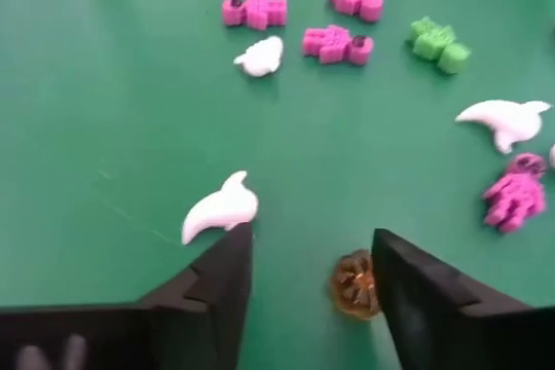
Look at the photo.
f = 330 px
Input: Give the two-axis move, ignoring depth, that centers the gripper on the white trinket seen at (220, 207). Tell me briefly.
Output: Approximately 3.5cm left and 0.2cm up.
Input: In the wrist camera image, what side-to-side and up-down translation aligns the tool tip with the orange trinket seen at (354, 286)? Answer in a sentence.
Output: It needs 1.5cm right and 2.2cm down.
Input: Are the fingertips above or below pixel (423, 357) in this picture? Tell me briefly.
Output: In the picture, the fingertips are above pixel (423, 357).
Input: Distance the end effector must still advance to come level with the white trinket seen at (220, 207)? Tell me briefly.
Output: Roughly 2.4cm.
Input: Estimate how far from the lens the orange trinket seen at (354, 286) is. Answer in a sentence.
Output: The depth is 12.2cm.
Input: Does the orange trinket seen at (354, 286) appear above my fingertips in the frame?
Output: No.
